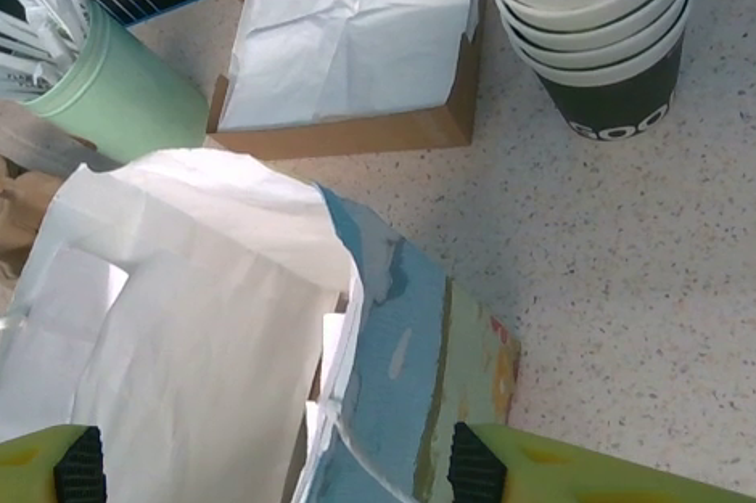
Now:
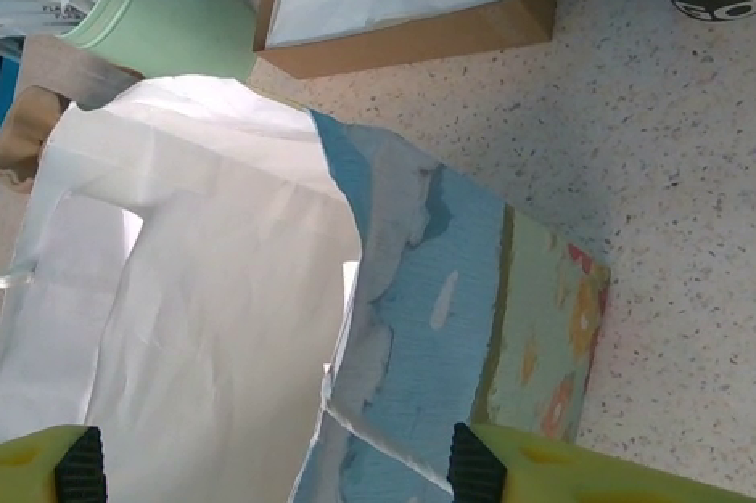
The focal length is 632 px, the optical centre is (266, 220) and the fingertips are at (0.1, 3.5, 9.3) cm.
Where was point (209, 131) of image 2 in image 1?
[196, 198]
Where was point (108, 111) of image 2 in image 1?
[112, 175]
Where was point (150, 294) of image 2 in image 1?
[124, 346]
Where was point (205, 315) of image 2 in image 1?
[169, 370]
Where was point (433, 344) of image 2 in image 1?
[390, 392]
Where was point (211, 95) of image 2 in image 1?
[220, 167]
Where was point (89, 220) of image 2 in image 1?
[80, 272]
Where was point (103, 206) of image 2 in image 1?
[94, 260]
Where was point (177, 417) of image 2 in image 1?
[138, 468]
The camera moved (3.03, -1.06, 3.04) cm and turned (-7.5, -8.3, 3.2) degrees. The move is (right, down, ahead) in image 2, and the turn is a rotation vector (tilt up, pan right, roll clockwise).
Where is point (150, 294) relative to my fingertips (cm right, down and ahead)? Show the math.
Match in image 1: (124, 346)
Lens distortion: small
With the camera's turn undone = (124, 346) rotated by (7.5, 8.3, -3.2) degrees = (224, 265)
Shift in x = 224 − 150 = 74 px
Pixels from centre = 224 − 266 = -42 px
Depth = (focal length × move right − pixels from centre × move ahead) / shift = (632 × 3.03 − (-42) × 3.04) / 74 = (1914.96 − (-127.68)) / 74 = 2042.64 / 74 = 27.6 cm
Right of the camera = (x − centre x) × depth / focal length = (150 − 266) × 27.6 / 632 = -5.1 cm
Down from the camera = (y − centre y) × depth / focal length = (294 − 220) × 27.6 / 632 = 3.2 cm
Offset = (right, down, depth) − fingertips = (-5.1, 3.2, 27.6) − (0.1, 3.5, 9.3) = (-5.2, -0.3, 18.3) cm
Between the fingers? no
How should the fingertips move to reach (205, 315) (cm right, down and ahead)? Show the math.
Match in image 1: (169, 370)
Lens distortion: small
With the camera's turn undone = (169, 370) rotated by (7.5, 8.3, -3.2) degrees = (268, 286)
Shift in x = 268 − 205 = 63 px
Pixels from centre = 268 − 266 = 2 px
Depth = (focal length × move right − pixels from centre × move ahead) / shift = (632 × 3.03 − 2 × 3.04) / 63 = (1914.96 − 6.08) / 63 = 1908.88 / 63 = 30.3 cm
Right of the camera = (x − centre x) × depth / focal length = (205 − 266) × 30.3 / 632 = -2.9 cm
Down from the camera = (y − centre y) × depth / focal length = (315 − 220) × 30.3 / 632 = 4.6 cm
Offset = (right, down, depth) − fingertips = (-2.9, 4.6, 30.3) − (0.1, 3.5, 9.3) = (-3.0, 1.1, 21.0) cm
Between the fingers? no
